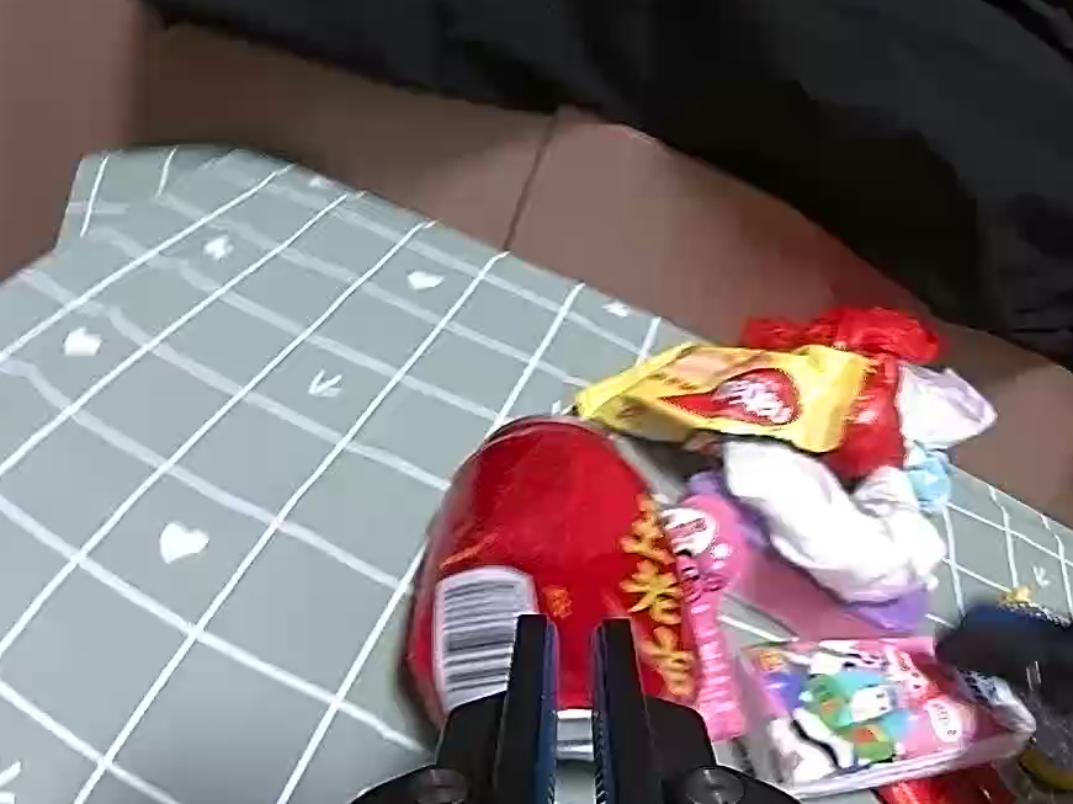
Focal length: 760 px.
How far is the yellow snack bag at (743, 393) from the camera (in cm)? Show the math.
Real size ≈ 11.3 cm
Edge pixels: (594, 383), (852, 401)
Apparent size = √((852 − 594)² + (401 − 383)²) = 259 px
Depth = focal length × real size / apparent size = 760 × 11.3 / 259 = 33.2 cm
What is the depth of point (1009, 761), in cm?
26.1
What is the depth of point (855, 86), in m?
0.303
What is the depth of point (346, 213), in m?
0.395
